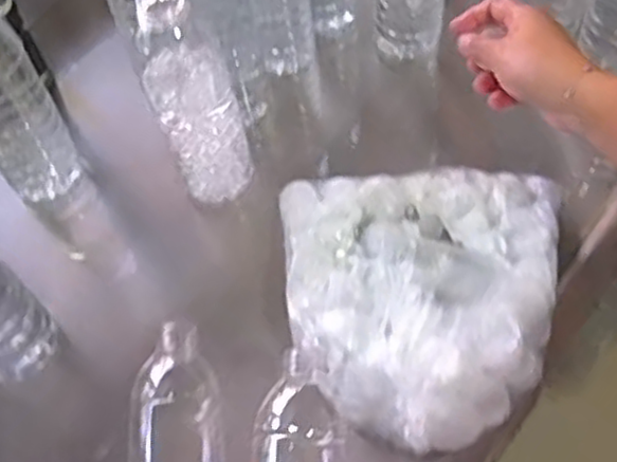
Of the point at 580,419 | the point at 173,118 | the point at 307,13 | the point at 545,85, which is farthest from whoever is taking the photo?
the point at 580,419

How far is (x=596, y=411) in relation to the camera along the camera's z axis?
1585 mm

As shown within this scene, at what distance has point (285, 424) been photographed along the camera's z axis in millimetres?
484

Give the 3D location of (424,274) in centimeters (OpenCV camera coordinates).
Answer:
(8.1, 3.0, 52.8)

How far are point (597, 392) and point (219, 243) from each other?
1.183 m

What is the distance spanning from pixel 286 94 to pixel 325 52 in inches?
2.39

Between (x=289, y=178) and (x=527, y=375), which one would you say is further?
(x=289, y=178)

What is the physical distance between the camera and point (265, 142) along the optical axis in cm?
69.8

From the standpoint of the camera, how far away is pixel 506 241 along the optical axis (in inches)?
22.47

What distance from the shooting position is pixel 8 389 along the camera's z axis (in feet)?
1.892

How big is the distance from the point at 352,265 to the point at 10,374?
26.8 centimetres

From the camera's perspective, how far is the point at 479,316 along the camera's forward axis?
51.3 cm

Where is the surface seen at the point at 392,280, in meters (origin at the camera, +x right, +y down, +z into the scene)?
(0.058, 0.035, 0.529)

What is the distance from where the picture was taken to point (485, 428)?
0.507 m

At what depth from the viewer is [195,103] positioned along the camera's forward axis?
0.548 metres

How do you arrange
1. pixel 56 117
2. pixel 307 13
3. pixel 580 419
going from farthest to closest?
pixel 580 419, pixel 307 13, pixel 56 117

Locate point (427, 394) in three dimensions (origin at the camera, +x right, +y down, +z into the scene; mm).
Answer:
(74, 103, 474)

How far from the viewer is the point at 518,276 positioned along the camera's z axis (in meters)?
0.542

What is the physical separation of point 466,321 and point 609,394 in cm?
121.2

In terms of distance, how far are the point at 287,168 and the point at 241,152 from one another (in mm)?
113

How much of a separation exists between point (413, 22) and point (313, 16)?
0.304 feet

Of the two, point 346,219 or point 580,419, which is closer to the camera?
point 346,219

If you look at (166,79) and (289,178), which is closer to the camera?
(166,79)
